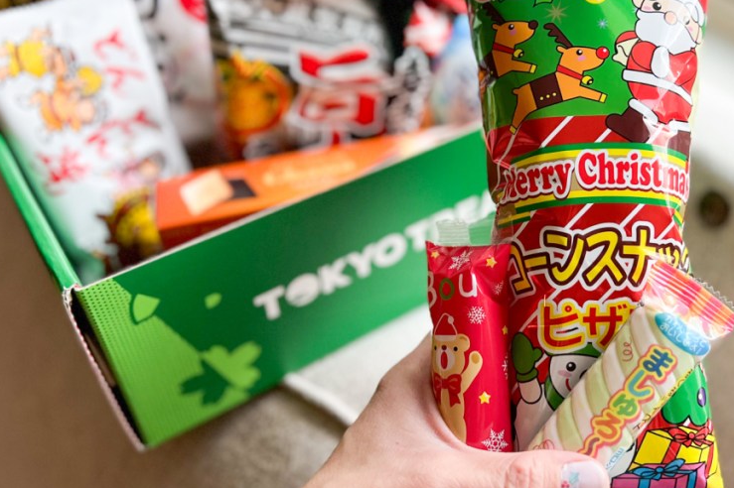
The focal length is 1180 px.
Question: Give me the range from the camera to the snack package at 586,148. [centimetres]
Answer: Around 41.0 cm

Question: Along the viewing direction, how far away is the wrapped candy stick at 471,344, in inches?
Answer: Around 16.1 in

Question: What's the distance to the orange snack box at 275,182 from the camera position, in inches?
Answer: Around 21.8 in

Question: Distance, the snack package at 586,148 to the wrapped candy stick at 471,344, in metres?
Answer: Around 0.079 m

